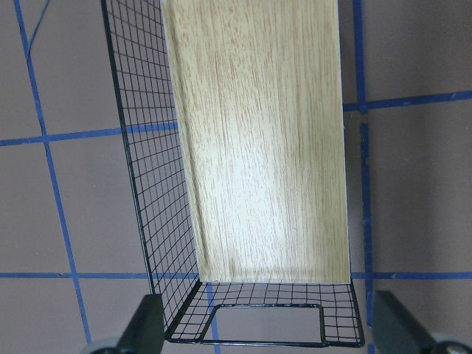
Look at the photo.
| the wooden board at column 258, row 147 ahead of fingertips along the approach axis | 18.3 centimetres |
